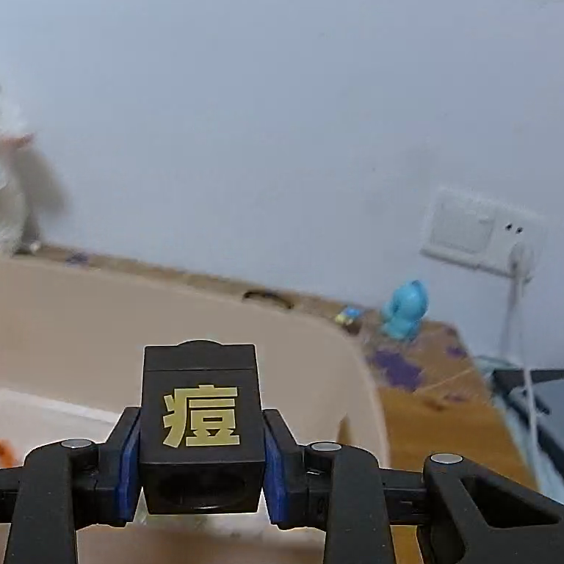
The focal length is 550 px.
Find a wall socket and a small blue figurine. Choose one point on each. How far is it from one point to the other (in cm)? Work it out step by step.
Wall socket: at (469, 229), depth ~ 63.8 cm
Small blue figurine: at (404, 312), depth ~ 60.6 cm
Difference across the image ~ 14.7 cm
Depth difference = 63.8 - 60.6 = 3.2 cm
Distance = sqrt(difference across the image**2 + depth difference**2) = sqrt(14.7**2 + 3.2**2) = 15.0 cm
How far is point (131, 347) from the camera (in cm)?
38.5
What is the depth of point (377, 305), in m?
0.70
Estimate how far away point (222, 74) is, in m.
0.60
